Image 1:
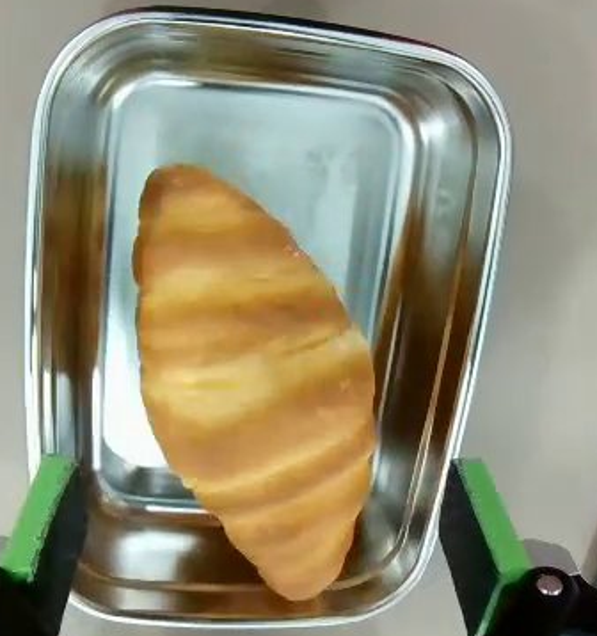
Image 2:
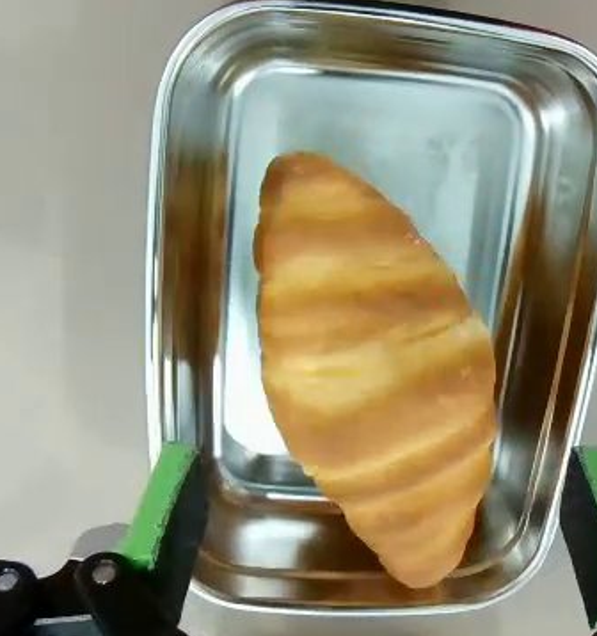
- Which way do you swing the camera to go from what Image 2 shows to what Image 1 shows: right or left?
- right
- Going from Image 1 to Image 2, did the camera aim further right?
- no
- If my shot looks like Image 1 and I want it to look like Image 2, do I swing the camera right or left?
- left
